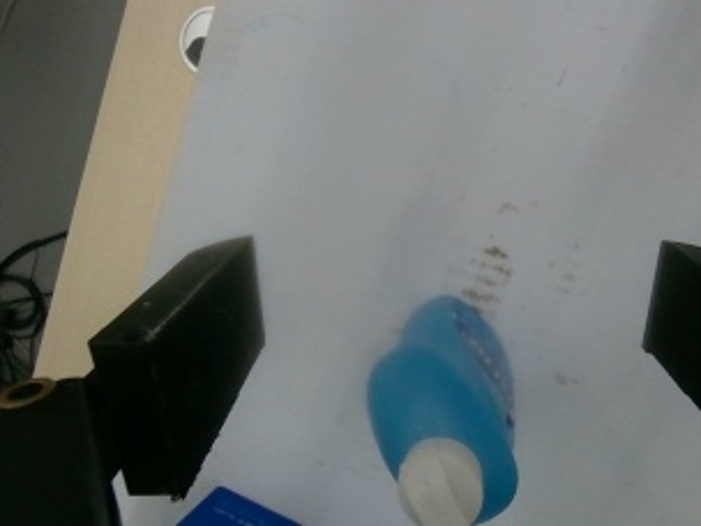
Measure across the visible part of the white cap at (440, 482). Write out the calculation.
Physical size: about 3.0 cm
Edges: (400, 482), (480, 482)
Size in the image = 480 - 400 = 80 px
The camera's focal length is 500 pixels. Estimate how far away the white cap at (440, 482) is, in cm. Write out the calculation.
Distance = focal length * physical size / size in the image = 500 * 3.0 / 80 = 18.8 cm
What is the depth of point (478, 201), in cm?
36.2
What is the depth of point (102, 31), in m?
1.163
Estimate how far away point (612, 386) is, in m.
0.356
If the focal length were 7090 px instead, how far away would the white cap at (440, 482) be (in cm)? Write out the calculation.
Distance = focal length * physical size / size in the image = 7090 * 3.0 / 80 = 265.9 cm
